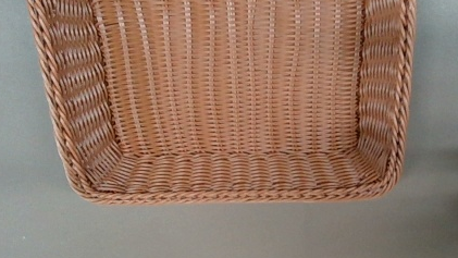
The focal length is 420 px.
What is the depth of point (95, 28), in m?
0.424
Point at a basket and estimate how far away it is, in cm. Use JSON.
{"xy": [219, 70], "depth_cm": 44.8}
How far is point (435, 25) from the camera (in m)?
0.448
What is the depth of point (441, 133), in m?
0.493
